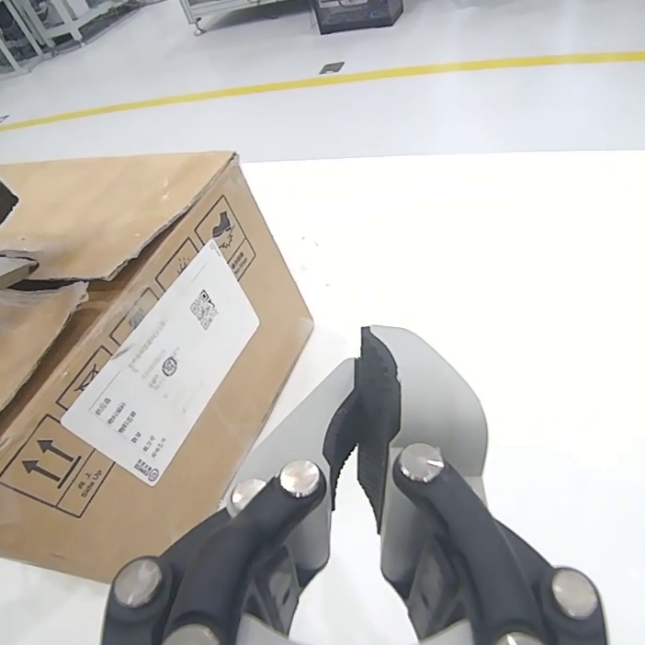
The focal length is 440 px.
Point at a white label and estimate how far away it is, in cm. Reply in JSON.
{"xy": [147, 397], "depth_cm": 23.8}
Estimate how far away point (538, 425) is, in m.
0.293
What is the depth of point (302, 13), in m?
2.752
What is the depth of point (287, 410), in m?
0.342
